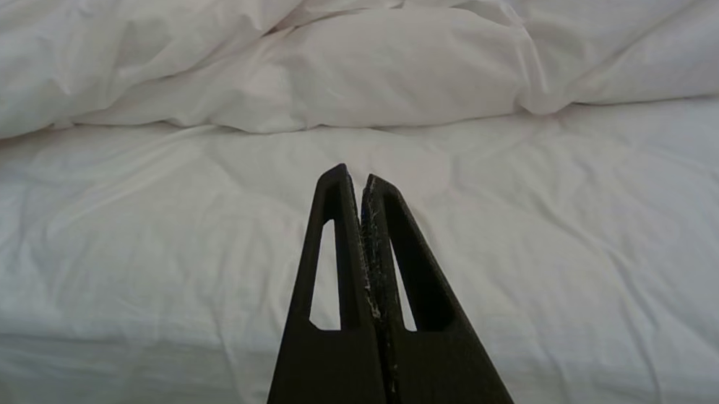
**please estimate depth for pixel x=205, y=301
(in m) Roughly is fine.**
0.40

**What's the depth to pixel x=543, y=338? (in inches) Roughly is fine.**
15

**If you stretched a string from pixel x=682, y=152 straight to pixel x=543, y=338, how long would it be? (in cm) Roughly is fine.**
33

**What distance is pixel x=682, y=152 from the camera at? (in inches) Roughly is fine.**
23

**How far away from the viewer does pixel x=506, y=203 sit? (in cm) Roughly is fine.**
49

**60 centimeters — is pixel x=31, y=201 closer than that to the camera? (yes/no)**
yes

